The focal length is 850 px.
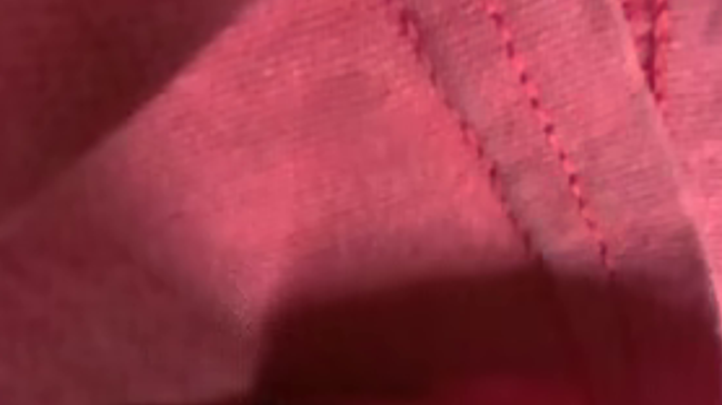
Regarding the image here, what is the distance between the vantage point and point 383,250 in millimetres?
83

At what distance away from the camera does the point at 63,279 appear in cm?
7.8

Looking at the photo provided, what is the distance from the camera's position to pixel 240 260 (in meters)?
0.081

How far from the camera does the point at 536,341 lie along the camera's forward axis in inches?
3.55

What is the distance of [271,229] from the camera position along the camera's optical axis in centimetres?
8.0

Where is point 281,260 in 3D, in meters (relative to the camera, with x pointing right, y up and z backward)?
(-0.008, -0.006, -0.082)

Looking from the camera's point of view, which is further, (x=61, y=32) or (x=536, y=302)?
(x=536, y=302)

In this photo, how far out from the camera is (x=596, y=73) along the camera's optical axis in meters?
0.074

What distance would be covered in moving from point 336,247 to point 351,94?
16 mm

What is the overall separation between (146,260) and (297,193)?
0.051ft

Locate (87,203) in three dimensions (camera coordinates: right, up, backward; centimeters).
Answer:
(-2.5, 0.0, -7.5)

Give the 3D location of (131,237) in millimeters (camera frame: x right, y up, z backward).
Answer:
(-21, -3, -77)

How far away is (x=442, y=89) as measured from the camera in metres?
0.074

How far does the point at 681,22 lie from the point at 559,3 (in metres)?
0.011

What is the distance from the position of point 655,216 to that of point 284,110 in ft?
0.120

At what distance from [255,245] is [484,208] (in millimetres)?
22

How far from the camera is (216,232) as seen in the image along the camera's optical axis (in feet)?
0.258

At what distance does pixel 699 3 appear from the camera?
0.237 ft

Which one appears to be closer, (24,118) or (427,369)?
(24,118)
